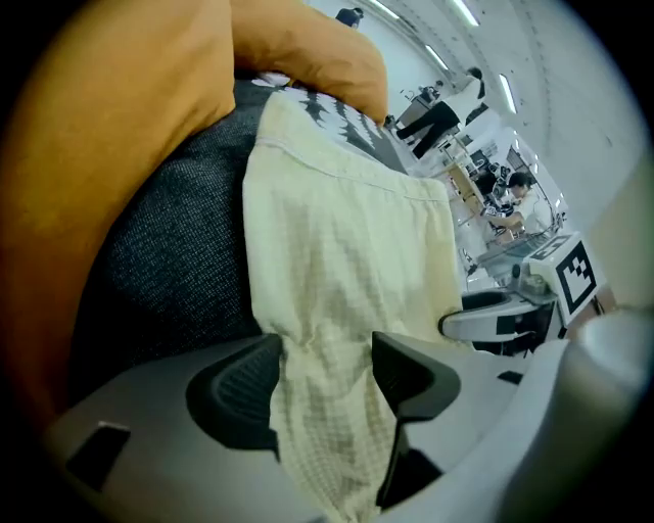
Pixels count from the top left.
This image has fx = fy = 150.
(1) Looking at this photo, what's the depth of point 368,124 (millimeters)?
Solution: Its depth is about 297 mm.
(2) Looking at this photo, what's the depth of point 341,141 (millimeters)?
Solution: Its depth is about 181 mm.
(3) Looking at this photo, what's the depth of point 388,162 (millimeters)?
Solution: Its depth is about 256 mm.
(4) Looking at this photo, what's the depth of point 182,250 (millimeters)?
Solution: Its depth is about 70 mm.
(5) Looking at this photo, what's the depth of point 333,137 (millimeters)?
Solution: Its depth is about 174 mm.
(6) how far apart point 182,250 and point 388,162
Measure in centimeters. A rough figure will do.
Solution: My estimate is 33 cm.
